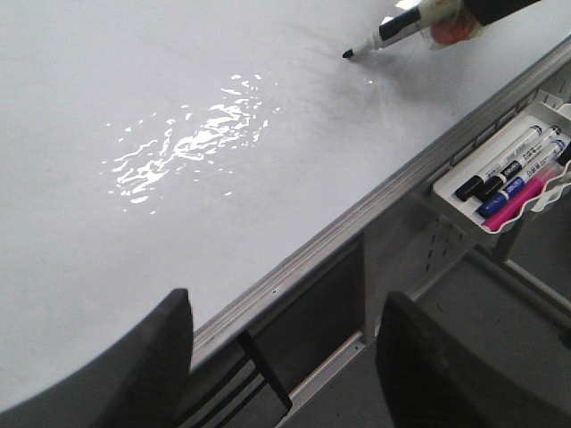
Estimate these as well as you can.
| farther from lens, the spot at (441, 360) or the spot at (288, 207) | The spot at (288, 207) |
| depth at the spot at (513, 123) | 0.538m |
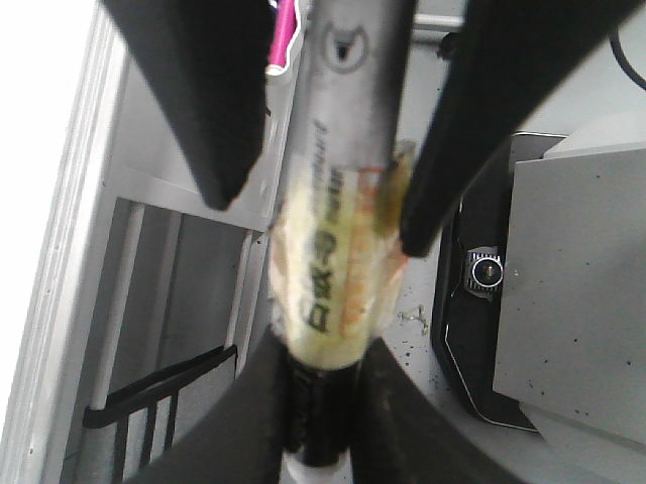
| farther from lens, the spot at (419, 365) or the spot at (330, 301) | The spot at (419, 365) |
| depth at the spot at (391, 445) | 0.069m |
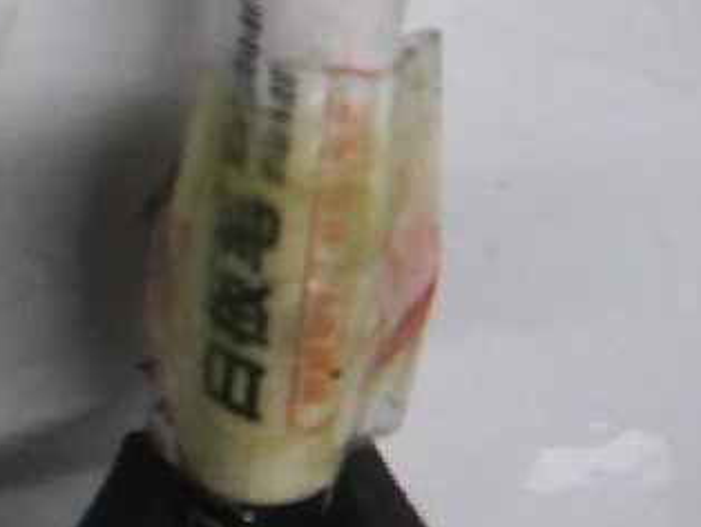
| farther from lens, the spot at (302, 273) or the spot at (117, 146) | The spot at (117, 146) |
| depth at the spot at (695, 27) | 0.128m |
